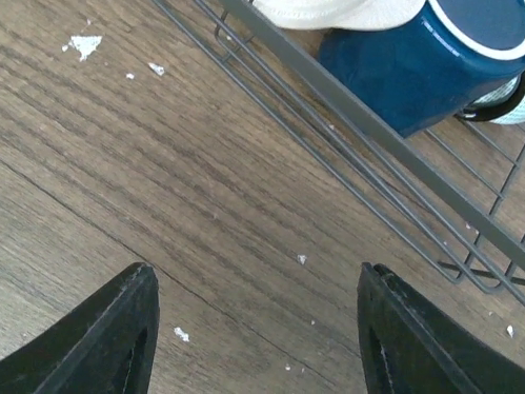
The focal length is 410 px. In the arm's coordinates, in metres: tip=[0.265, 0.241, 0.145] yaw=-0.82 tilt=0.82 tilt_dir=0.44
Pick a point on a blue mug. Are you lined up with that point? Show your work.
Blue mug: pixel (417, 72)
Going straight down, the gripper lands at: (181, 286)
Gap right in the image ~ 0.096 m
Gap up in the image ~ 0.097 m
Image right, in the arm's axes = (cos(yaw), sin(yaw)) = (cos(-0.82), sin(-0.82)) = (0.682, -0.731)
Image up, in the arm's axes = (-sin(yaw), cos(yaw)) = (0.731, 0.682)
Move = gap right * image right + gap up * image up = 0.096 * (0.682, -0.731) + 0.097 * (0.731, 0.682) = (0.136, -0.004) m
Goal = tip + move = (0.265, 0.241) + (0.136, -0.004) = (0.401, 0.237) m
Length of the move = sqrt(0.136**2 + (-0.004)**2) = 0.136 m
Lined up (within 0.02 m)? 0.136 >= 0.02, so no
